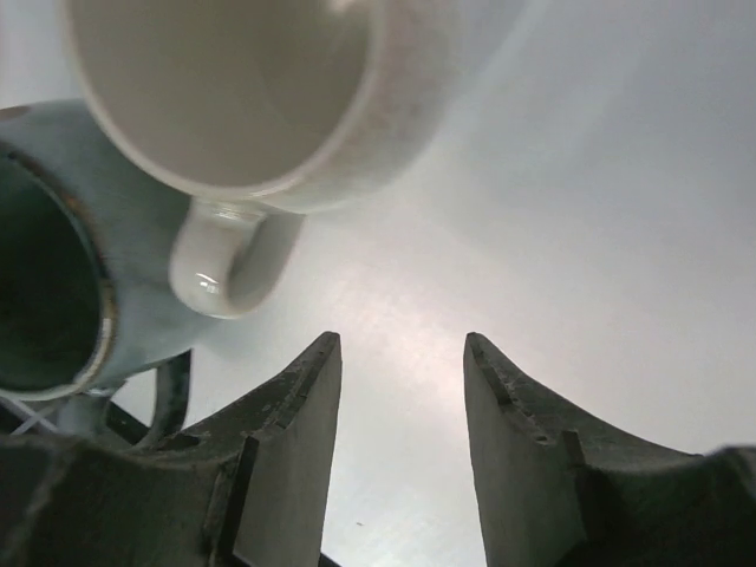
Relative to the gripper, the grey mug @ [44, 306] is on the left.
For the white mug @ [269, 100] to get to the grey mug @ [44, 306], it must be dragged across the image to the left.
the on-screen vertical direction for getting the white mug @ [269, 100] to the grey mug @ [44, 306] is down
